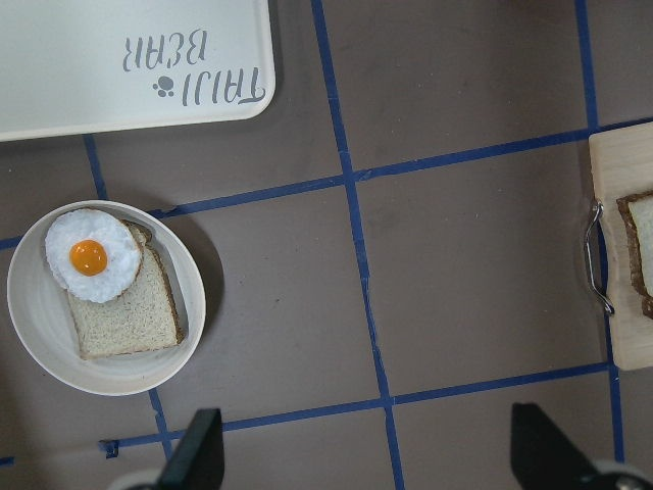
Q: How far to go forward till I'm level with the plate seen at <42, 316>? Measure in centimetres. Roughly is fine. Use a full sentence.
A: Projected onto the approach axis, the distance from the fingertips to the plate seen at <42, 316> comes to 32 centimetres.
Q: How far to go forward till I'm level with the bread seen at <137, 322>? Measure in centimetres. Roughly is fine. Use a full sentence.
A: Projected onto the approach axis, the distance from the fingertips to the bread seen at <137, 322> comes to 31 centimetres.
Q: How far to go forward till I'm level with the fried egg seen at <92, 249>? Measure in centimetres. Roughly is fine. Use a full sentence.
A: Projected onto the approach axis, the distance from the fingertips to the fried egg seen at <92, 249> comes to 30 centimetres.
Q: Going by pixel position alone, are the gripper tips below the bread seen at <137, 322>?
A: Yes.
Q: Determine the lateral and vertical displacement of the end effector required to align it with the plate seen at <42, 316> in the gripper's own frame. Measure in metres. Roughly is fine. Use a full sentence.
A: The alignment correction needed for the plate seen at <42, 316> in the gripper frame is 0.31 metres to the left and 0.05 metres down.
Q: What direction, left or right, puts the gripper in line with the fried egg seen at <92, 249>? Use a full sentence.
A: Relative to the gripper, the fried egg seen at <92, 249> is on the left.
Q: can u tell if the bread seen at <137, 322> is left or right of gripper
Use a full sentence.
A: With respect to the fingers, the bread seen at <137, 322> is located on the left.
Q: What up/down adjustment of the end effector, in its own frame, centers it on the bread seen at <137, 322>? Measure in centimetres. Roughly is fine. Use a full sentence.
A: The up/down move of the end effector in its own frame that lines it up with the bread seen at <137, 322> is 5 centimetres down.
